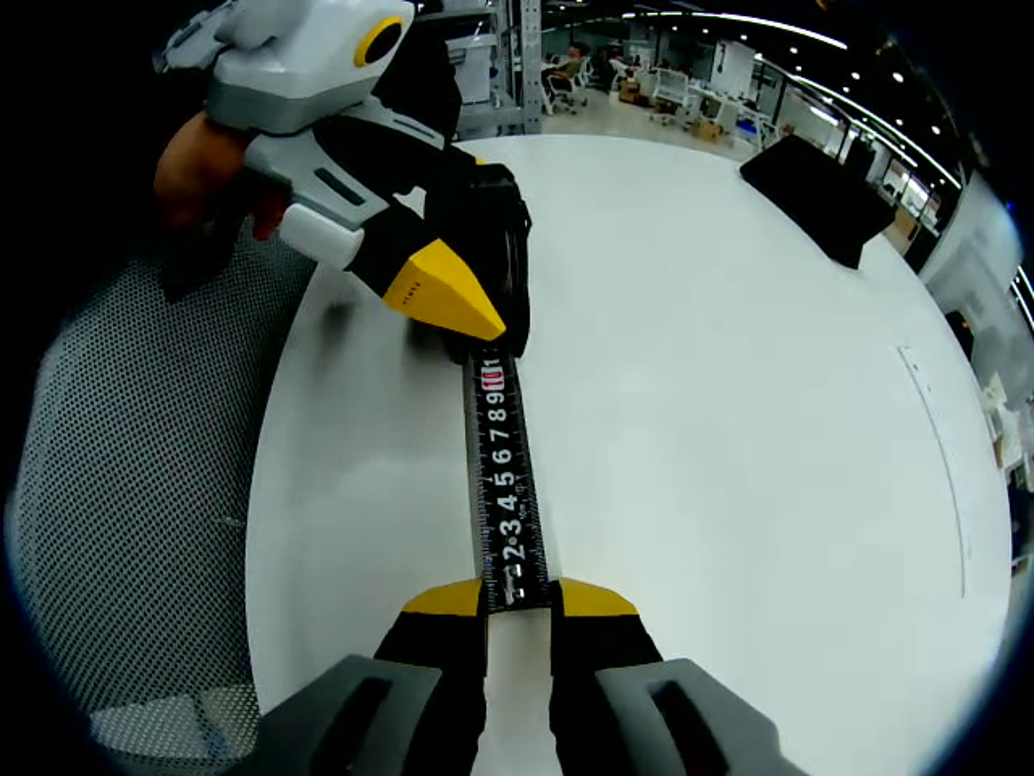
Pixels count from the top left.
(1) I'd like to know the width of the tape measure at pixel [514, 574].
Solution: I'd put it at 2.2 cm.
